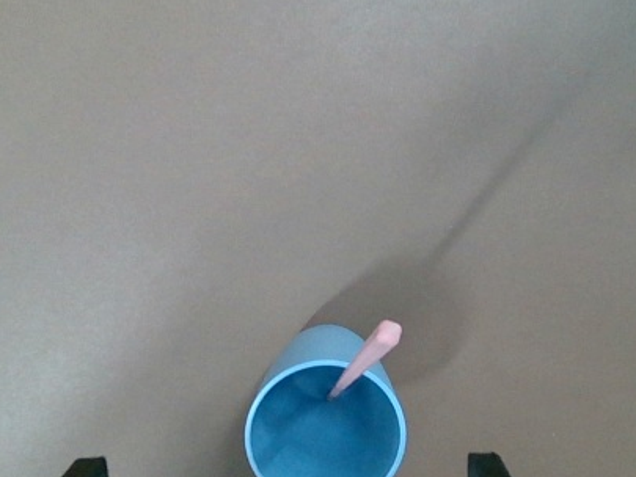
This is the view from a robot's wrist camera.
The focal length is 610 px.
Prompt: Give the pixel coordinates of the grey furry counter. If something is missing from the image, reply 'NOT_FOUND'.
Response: NOT_FOUND

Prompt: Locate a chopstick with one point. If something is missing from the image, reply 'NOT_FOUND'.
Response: 368,355

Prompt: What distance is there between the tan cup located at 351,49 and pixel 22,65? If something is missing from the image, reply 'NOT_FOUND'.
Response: NOT_FOUND

